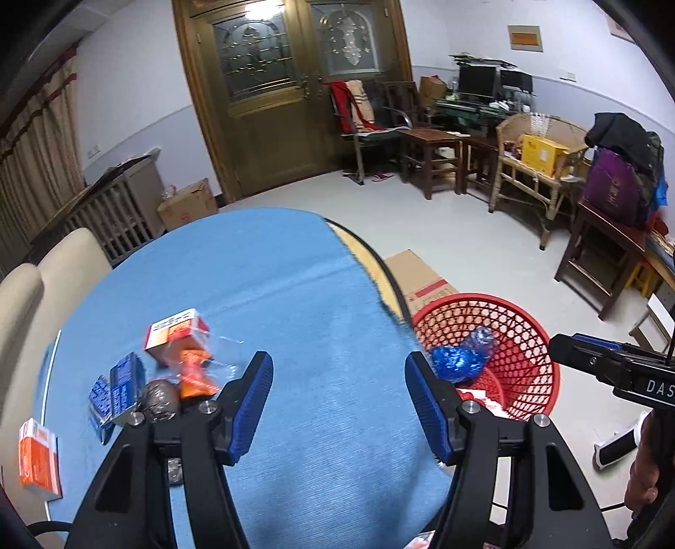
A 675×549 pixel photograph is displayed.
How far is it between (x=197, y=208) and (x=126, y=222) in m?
0.646

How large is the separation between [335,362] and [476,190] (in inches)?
85.06

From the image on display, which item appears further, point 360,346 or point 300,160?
point 300,160

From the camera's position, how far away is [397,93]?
6.742ft

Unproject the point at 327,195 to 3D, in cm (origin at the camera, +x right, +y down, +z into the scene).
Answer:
(-8.1, -79.2, 209.9)

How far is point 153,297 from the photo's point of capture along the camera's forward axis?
0.415m

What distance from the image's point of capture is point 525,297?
3.262ft

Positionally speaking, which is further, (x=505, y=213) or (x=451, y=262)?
(x=505, y=213)

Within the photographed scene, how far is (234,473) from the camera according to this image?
0.186m

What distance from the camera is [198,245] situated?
1.743ft

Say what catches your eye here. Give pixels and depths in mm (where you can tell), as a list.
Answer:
- slatted wooden cabinet (114,207)
- wooden double door (274,97): 1903 mm
- wicker chair (536,169): 1082 mm
- cardboard box (188,203): 1846 mm
- cream cushioned seat (38,287)

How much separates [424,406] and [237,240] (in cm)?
50.7

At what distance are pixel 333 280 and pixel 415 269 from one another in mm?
323

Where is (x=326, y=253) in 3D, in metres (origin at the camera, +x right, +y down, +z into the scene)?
(-0.017, -0.057, 0.416)

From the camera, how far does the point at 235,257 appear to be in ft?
1.505

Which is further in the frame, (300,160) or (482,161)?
(300,160)

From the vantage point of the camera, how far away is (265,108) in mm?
1948

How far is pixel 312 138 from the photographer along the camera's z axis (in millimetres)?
2280
